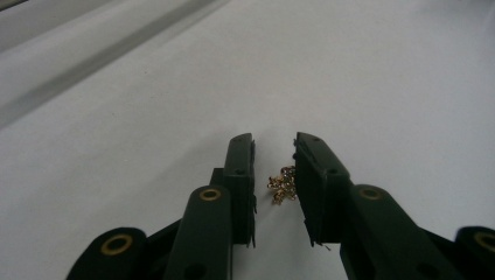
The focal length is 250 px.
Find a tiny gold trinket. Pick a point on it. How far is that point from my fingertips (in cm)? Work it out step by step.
Where the fingertips would meet: pixel (269, 156), depth ≈ 11.4 cm
Tiny gold trinket: pixel (284, 186), depth ≈ 11.5 cm
Forward = object depth - fingertip depth = 11.5 - 11.4 = 0.1 cm
Right of the fingertips ≈ 0.7 cm
Down from the fingertips ≈ 1.3 cm
Total distance = √(forward² + right² + down²) = √(0.1² + 0.7² + 1.3²) = 1.5 cm
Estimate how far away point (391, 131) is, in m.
0.139
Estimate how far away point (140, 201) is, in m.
0.103
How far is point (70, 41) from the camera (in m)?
0.130
